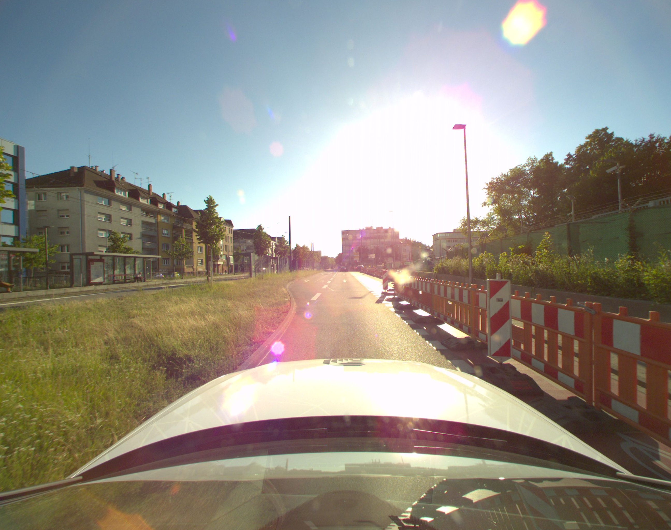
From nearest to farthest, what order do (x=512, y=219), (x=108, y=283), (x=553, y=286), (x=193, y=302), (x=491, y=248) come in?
(x=553, y=286) → (x=193, y=302) → (x=491, y=248) → (x=108, y=283) → (x=512, y=219)

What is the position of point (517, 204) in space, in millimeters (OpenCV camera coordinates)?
(34719, -11353, 49291)

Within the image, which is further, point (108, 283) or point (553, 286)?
point (108, 283)

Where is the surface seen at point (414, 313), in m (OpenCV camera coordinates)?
(2.37, 1.56, 8.00)

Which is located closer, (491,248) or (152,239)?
(491,248)

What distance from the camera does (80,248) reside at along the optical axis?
39480 mm

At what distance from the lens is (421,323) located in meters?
6.53

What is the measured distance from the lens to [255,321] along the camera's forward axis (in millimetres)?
6489

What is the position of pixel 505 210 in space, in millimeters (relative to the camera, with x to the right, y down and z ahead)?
(32554, -10399, 49374)

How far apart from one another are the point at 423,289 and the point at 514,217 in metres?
57.7

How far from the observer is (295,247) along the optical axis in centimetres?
4545

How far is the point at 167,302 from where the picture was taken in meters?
10.1

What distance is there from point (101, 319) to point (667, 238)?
15.5 metres

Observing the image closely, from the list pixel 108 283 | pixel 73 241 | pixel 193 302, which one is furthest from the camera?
pixel 73 241

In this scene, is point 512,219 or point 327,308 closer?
point 327,308

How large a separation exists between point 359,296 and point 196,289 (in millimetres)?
9595

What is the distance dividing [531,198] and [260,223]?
48.6 meters

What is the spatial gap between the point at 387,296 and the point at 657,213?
30.9ft

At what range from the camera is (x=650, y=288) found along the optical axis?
4874 mm

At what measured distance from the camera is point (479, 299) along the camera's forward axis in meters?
10.3

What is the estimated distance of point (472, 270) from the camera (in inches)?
509

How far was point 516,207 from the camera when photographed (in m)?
49.6

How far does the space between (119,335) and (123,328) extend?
2.49 feet
